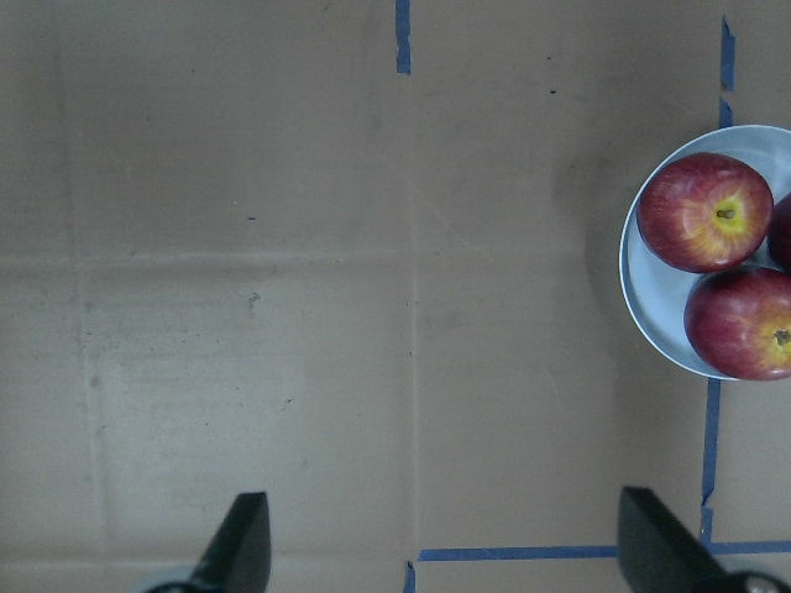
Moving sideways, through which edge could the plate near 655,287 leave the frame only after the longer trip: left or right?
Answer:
Left.
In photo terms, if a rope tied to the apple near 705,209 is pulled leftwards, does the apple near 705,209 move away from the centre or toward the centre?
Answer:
Toward the centre.
